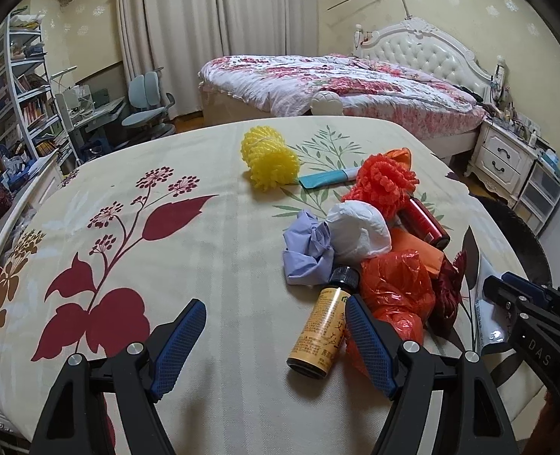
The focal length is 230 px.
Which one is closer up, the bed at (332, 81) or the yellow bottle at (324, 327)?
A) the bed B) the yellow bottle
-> B)
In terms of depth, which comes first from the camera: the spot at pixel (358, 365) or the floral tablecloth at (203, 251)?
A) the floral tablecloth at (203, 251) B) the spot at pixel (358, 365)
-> B)
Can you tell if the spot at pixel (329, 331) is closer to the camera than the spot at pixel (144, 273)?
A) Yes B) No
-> A)
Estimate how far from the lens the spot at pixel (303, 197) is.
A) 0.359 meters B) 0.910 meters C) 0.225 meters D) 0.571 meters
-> C)
